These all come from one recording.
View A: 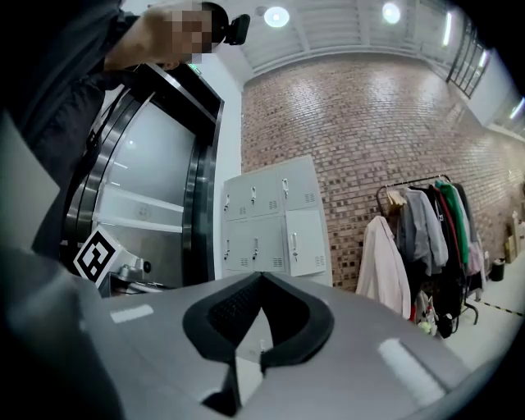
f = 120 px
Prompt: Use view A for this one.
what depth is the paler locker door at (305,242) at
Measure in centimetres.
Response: About 76.4 cm.

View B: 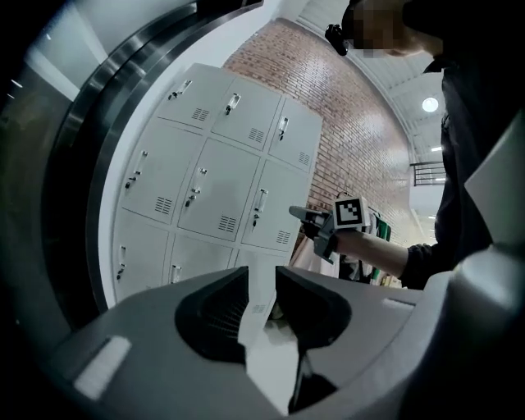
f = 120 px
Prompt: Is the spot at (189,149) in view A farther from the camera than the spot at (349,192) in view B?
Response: No.

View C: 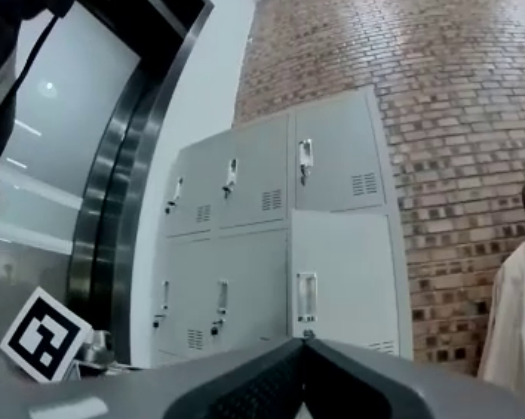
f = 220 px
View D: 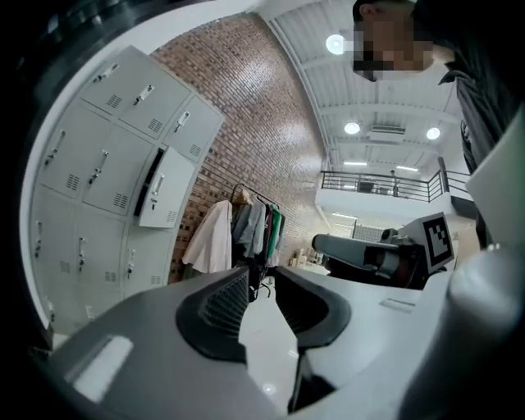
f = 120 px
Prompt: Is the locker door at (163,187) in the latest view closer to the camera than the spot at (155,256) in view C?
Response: Yes.

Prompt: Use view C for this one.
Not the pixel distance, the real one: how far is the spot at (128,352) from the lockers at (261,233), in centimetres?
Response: About 66.6 cm.

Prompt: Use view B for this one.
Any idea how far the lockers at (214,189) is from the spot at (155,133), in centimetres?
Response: About 38.9 cm.

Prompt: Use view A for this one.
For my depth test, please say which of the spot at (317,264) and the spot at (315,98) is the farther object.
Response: The spot at (315,98).

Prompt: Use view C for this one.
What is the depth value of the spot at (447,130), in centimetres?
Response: About 88.8 cm.

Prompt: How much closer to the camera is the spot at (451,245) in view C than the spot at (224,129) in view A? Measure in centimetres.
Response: 83.4 cm.

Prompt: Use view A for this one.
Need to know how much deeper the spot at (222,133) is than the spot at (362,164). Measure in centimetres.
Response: About 34.3 cm.

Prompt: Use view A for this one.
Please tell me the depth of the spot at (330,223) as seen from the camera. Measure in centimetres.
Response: About 116.7 cm.

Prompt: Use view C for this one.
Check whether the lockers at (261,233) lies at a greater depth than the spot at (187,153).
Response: No.

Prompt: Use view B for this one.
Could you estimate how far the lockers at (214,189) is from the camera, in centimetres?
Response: About 51.1 cm.

